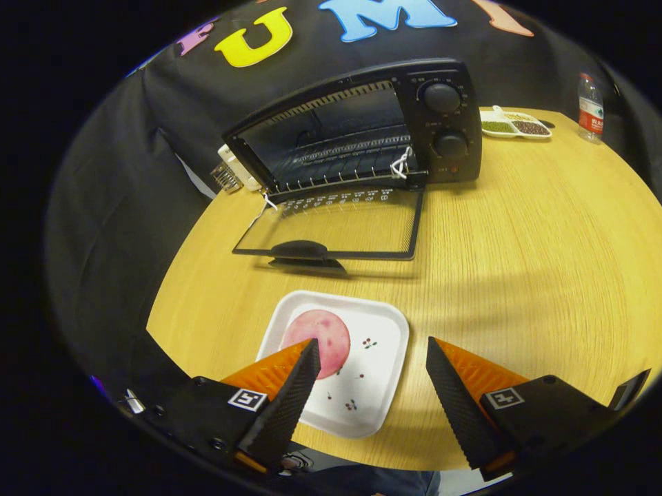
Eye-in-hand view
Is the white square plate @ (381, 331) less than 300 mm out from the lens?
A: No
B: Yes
B
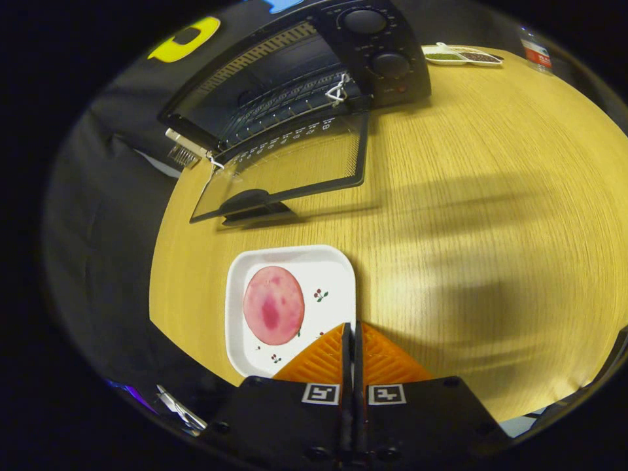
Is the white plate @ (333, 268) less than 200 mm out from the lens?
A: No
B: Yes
B
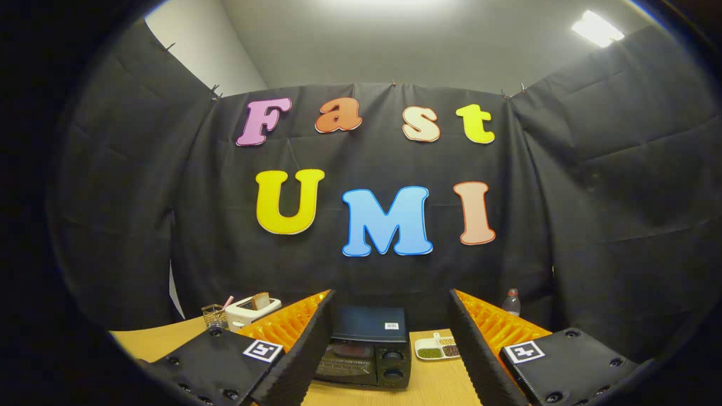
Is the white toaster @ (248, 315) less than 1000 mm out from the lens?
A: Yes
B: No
A
